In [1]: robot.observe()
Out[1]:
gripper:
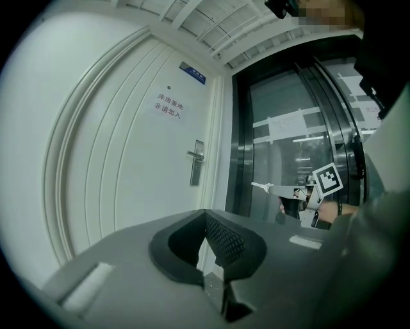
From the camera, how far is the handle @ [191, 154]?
59.3 cm
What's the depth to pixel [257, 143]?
82.4 cm
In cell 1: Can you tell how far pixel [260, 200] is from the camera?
70.6 cm
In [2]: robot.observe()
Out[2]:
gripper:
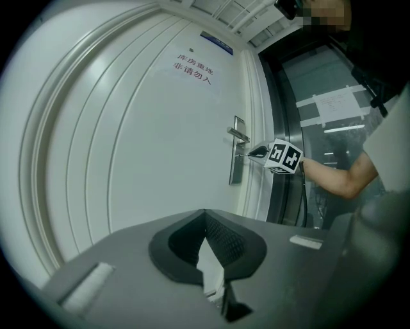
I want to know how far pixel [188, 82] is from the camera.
32.8 cm
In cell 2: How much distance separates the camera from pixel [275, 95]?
59.7 cm
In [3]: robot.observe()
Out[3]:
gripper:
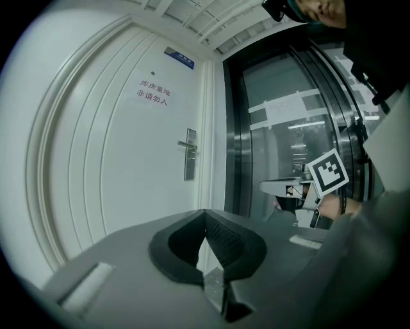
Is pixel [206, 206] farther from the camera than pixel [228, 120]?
No
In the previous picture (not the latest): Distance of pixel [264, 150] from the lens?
32.2 cm
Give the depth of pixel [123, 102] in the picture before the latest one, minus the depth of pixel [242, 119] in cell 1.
-71.8 cm
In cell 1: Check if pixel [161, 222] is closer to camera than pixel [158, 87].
Yes
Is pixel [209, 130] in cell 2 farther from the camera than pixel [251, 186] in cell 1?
No
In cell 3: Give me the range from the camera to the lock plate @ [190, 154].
60.1 cm
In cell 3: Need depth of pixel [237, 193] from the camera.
75.9 cm
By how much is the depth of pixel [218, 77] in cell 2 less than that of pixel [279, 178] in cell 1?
22.9 cm
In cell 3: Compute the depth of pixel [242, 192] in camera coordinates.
77.3 cm
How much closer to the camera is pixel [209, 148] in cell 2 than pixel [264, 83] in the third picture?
33.3 cm
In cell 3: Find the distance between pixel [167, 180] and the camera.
50.0 cm
